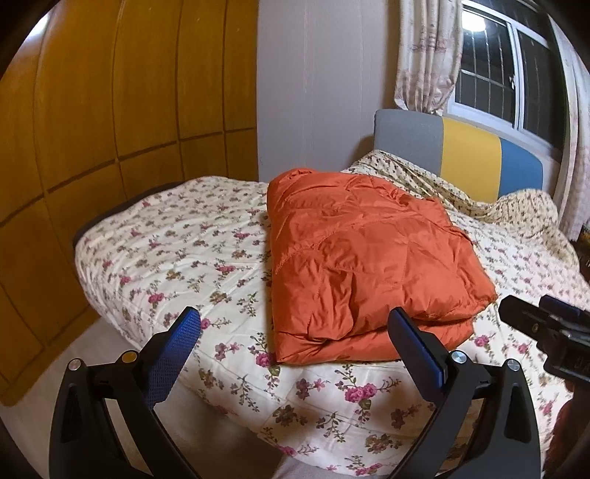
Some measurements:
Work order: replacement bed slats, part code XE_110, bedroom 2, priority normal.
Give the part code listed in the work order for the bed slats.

XE_110

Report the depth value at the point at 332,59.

The z-distance from the camera to the point at 332,59 is 117.1cm.

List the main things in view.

There is a bed with floral bedding, a puffy orange item, a striped headboard, wood panels, a window, curtains and black gripper fingers.

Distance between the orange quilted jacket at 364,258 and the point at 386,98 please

In the real scene, the orange quilted jacket at 364,258 and the point at 386,98 are separated by 147.1cm, point to point.

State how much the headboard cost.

The photo can't show its price.

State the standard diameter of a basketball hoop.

18 inches (about 46 cm)

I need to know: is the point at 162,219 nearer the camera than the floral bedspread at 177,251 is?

no

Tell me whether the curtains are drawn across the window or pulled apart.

Pulled apart

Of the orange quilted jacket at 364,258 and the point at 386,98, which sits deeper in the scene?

Of the orange quilted jacket at 364,258 and the point at 386,98, the one sitting further away is the point at 386,98.

